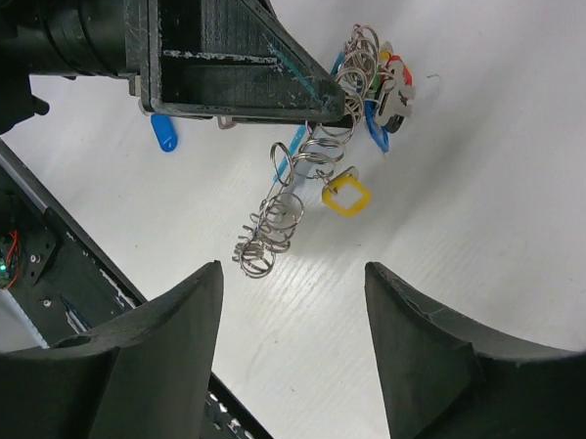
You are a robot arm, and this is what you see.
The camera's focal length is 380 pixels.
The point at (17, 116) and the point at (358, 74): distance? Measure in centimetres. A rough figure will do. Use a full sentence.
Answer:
Taking depth into account, the point at (17, 116) and the point at (358, 74) are 21 centimetres apart.
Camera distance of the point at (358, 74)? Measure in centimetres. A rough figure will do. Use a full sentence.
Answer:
The estimated depth of the point at (358, 74) from the camera is 17 centimetres.
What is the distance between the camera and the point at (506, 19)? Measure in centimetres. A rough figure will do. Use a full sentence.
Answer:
The range from the camera to the point at (506, 19) is 26 centimetres.
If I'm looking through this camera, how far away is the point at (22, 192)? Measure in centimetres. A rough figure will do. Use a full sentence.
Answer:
The point at (22, 192) appears at a camera distance of 46 centimetres.
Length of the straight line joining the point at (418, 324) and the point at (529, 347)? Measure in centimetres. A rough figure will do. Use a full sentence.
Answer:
Measured point to point, the point at (418, 324) and the point at (529, 347) are 2 centimetres apart.
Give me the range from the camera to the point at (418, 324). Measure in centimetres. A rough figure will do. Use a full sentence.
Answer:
The point at (418, 324) lies at roughly 9 centimetres from the camera.
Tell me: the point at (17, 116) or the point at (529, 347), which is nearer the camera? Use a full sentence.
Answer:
Measured from the camera, the closer of the point at (17, 116) and the point at (529, 347) is the point at (529, 347).
